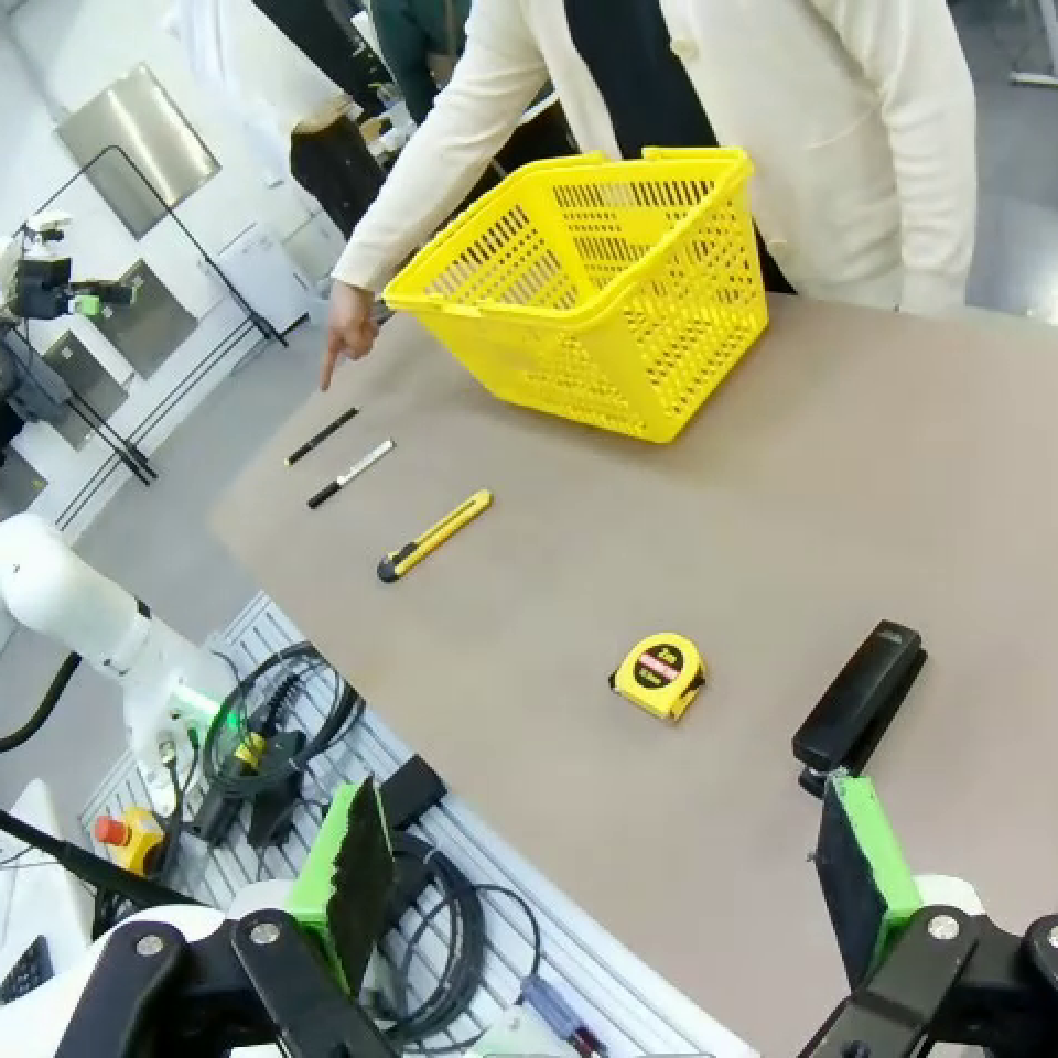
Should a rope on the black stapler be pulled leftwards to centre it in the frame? yes
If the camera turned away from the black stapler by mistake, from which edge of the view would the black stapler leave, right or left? right
